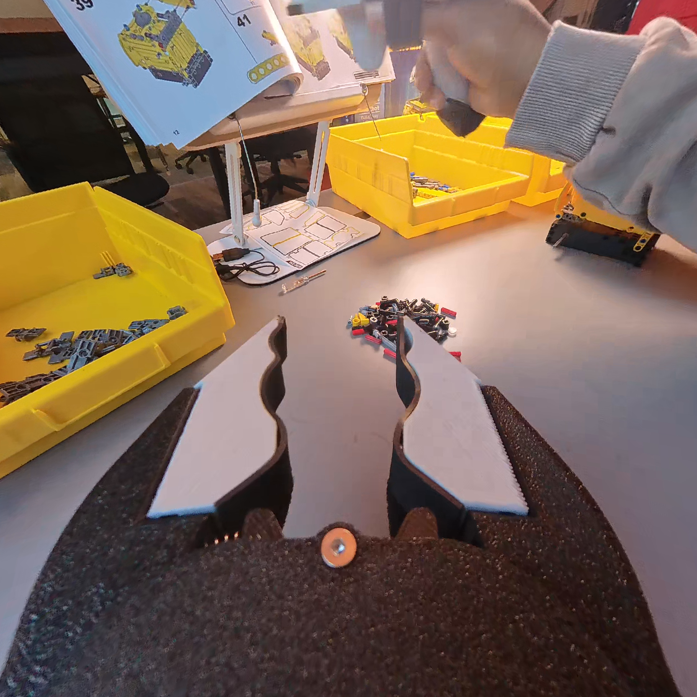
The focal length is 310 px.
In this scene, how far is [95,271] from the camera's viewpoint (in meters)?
0.410

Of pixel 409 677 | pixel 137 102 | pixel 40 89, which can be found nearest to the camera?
pixel 409 677

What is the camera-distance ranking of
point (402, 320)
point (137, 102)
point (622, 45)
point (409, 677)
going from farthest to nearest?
point (137, 102)
point (622, 45)
point (402, 320)
point (409, 677)

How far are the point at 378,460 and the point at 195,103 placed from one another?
1.023 feet

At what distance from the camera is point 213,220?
245.6 centimetres

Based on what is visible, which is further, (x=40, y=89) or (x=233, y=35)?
(x=40, y=89)

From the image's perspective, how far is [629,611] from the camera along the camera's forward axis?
4.8cm

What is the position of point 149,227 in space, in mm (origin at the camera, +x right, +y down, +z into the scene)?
(-191, -116, 299)

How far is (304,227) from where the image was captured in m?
0.456

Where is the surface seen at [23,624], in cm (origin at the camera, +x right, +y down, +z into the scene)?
(-15.5, 13.2, 14.5)

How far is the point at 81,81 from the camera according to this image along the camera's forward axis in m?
1.577

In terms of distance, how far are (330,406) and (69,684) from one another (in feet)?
0.661

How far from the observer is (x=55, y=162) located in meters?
1.582

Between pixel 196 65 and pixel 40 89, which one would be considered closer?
pixel 196 65

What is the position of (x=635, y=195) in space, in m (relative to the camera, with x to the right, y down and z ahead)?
(0.212, -0.113, 0.230)

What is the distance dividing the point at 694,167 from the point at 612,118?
6.2cm

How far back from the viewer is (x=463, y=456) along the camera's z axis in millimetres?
72

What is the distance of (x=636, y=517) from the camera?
170 millimetres

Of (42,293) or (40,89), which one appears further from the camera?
(40,89)

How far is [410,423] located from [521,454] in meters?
0.026

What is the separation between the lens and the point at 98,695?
0.122 ft

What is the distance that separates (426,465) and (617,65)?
11.58 inches

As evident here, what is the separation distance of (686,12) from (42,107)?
7.800ft
